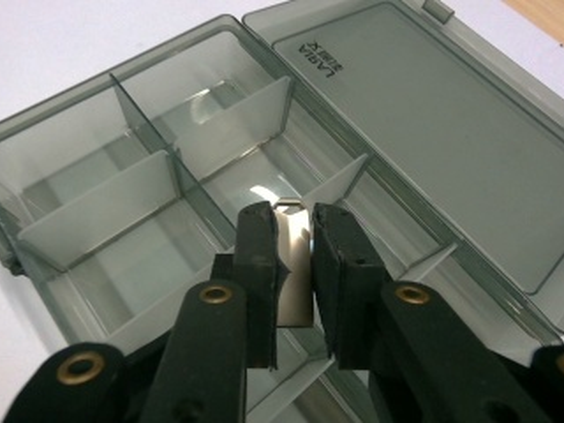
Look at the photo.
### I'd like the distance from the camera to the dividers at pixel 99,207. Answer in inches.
Around 5.7 in.

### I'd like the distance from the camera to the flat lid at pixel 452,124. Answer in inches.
Around 8.6 in.

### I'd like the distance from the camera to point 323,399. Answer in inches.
Around 6.1 in.

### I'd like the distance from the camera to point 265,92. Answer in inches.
Around 6.4 in.

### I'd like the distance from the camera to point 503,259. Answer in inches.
Around 7.3 in.

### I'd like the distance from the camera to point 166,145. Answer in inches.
Around 5.8 in.

